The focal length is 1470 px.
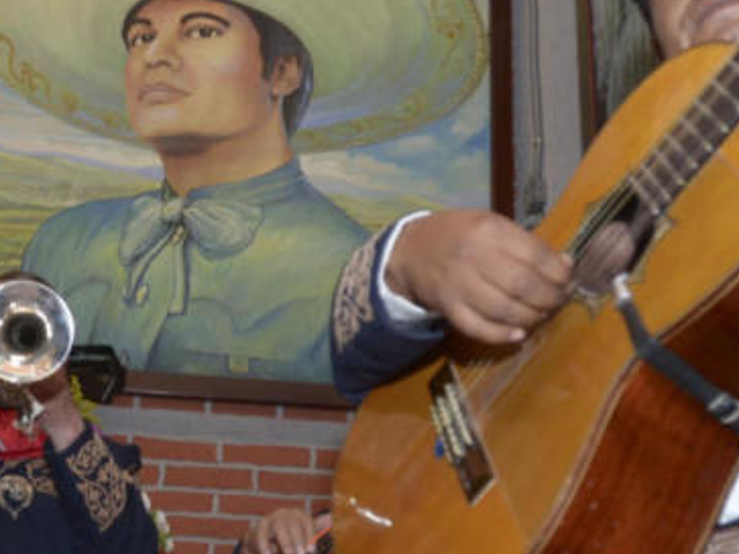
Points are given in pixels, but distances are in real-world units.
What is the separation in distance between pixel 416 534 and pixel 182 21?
421cm

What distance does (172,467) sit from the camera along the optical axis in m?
5.14

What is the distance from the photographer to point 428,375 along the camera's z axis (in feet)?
6.55

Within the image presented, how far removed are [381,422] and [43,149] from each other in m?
3.70

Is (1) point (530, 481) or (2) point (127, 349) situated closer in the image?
(1) point (530, 481)

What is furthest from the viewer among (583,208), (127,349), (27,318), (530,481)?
(127,349)

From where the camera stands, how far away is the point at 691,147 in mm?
1598

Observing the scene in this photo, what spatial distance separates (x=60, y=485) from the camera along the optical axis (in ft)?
10.4

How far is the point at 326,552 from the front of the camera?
258 centimetres

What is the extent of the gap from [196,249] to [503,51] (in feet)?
4.54

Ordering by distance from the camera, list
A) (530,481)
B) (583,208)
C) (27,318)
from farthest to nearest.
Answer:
1. (27,318)
2. (583,208)
3. (530,481)

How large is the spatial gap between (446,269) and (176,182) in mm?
3794

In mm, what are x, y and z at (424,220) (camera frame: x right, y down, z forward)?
(65, -68, 1864)

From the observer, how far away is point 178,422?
203 inches

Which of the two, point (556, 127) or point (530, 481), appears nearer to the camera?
point (530, 481)

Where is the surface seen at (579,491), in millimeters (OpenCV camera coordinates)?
(203, 212, 1488)

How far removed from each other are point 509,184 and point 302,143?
76 cm

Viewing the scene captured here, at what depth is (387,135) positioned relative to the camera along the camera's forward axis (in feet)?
18.3

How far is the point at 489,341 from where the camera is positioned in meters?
1.74

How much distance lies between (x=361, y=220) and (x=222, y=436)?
93 centimetres

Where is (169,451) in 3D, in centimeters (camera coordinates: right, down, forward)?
(-70, 61, 516)

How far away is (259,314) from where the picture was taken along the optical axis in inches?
206
